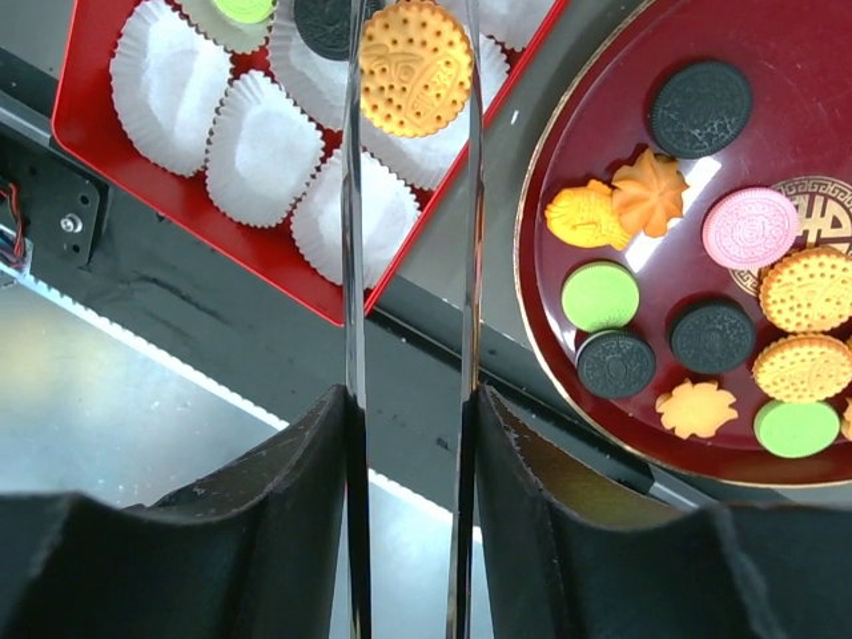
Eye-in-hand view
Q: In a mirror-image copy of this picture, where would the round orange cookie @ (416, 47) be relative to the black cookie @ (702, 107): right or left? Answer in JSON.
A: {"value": "right"}
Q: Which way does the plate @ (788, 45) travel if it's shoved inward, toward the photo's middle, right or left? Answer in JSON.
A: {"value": "left"}
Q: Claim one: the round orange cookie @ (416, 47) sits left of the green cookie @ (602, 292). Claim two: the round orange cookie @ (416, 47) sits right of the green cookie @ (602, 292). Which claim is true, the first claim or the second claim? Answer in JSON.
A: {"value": "the first claim"}
